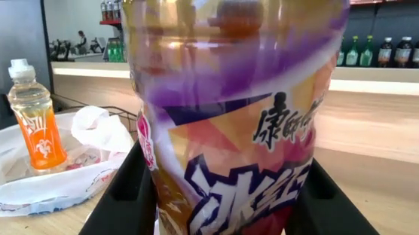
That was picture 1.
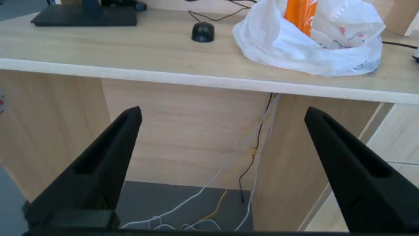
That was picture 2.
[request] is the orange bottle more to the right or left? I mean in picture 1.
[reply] left
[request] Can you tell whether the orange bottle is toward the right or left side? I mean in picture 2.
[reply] right
